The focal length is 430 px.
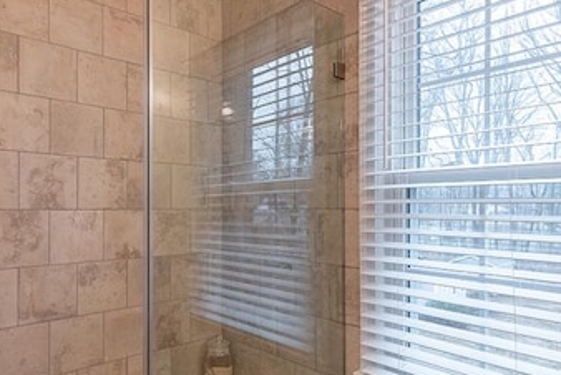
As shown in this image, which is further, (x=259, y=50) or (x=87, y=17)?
(x=87, y=17)

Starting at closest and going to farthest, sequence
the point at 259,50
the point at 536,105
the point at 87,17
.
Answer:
the point at 536,105, the point at 259,50, the point at 87,17

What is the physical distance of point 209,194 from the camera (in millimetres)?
1180

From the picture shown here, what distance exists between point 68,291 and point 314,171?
3.33 ft

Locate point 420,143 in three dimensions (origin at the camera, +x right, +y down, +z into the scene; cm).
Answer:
(42, -13, 140)

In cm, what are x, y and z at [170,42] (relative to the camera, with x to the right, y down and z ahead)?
(-28, -36, 107)

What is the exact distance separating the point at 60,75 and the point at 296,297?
1186 mm

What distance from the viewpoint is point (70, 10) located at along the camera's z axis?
5.24ft

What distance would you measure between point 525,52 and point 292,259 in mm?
859

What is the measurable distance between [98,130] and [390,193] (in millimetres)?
1121

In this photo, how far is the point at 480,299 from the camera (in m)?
1.22

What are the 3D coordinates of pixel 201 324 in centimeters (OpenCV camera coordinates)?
(-22, 38, 113)

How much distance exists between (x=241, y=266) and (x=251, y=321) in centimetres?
18

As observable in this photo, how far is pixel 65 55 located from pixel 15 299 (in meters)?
0.91

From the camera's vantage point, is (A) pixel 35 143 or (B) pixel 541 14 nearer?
(B) pixel 541 14

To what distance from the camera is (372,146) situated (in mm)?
1477

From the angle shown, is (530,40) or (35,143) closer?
(530,40)

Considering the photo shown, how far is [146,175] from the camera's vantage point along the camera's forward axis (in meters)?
1.00

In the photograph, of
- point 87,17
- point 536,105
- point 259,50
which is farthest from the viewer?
point 87,17

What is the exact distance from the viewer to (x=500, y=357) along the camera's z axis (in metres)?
1.17

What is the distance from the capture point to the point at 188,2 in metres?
1.13

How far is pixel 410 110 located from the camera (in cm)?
142

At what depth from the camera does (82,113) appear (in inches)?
63.0
